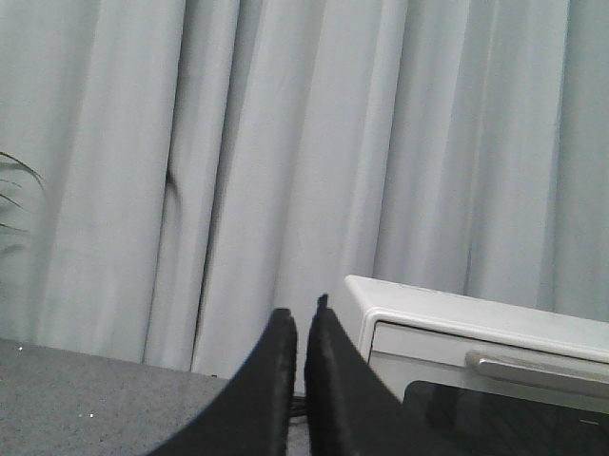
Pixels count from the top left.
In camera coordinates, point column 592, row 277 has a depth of 29 in.
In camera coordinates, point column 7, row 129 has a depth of 27 in.
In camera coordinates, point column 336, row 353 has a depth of 3 in.
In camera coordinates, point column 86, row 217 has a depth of 28 in.
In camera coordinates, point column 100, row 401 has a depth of 22 in.
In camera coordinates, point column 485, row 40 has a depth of 29 in.
